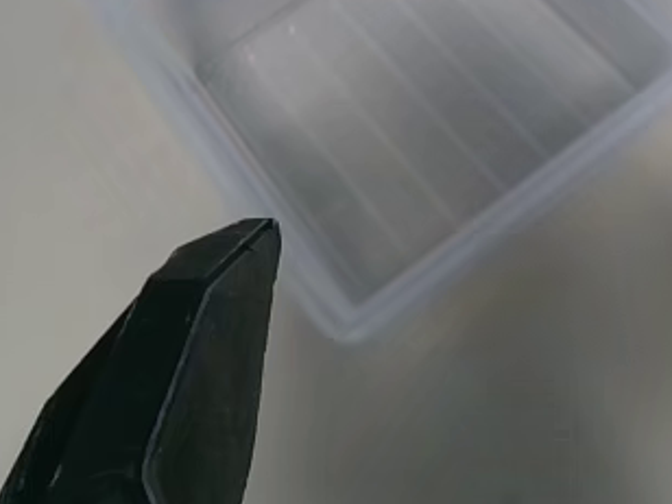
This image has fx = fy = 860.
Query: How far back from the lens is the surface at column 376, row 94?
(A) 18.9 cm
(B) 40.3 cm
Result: A
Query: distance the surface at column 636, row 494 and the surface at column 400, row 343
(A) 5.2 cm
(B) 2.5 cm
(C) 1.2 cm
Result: A
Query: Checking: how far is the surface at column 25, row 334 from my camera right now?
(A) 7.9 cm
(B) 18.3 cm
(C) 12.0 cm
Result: B
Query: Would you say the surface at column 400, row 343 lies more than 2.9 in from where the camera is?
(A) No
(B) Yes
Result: B
